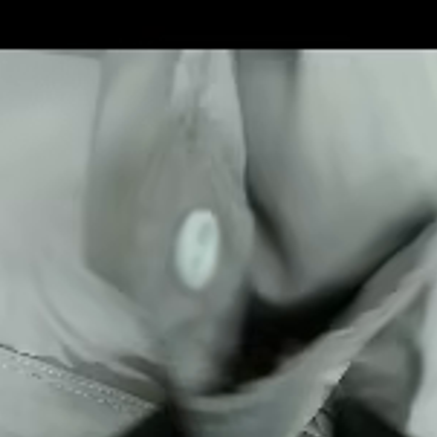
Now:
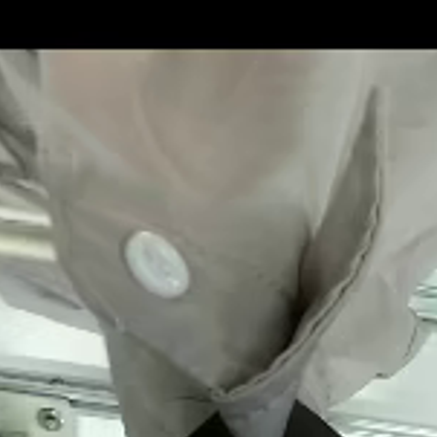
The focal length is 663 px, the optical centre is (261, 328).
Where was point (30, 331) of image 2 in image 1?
out of view
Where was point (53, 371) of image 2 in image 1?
out of view
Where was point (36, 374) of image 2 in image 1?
out of view
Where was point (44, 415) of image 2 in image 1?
out of view
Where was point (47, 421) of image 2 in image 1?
out of view
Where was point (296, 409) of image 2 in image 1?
on the gripper
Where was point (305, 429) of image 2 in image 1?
on the gripper
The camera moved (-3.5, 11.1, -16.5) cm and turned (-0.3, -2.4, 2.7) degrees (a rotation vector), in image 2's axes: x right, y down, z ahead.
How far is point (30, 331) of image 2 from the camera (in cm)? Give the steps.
Same point in image 1: out of view, so can't triangulate
Depth by eye ≈ 47.9 cm
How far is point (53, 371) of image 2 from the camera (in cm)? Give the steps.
Same point in image 1: out of view, so can't triangulate
Depth by eye ≈ 49.0 cm
